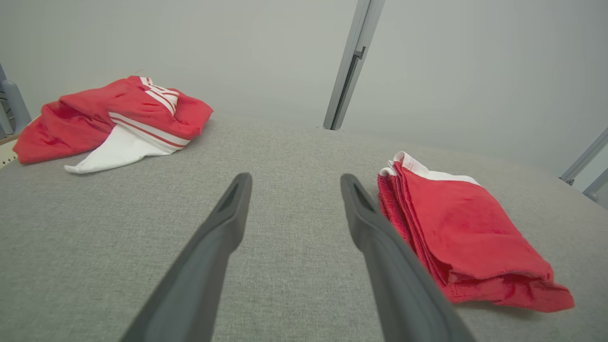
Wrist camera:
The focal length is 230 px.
the surface at (247, 38) range from camera - 61.6 cm
the surface at (262, 255) depth from viewpoint - 21.1 cm
measured depth of the surface at (534, 63) - 68.3 cm
the surface at (529, 179) depth - 47.3 cm
farther one between the surface at (217, 214) and the surface at (54, 147) - the surface at (54, 147)
depth at the surface at (464, 293) - 18.9 cm
Euclidean the surface at (247, 38)–the surface at (464, 293) - 68.0 cm
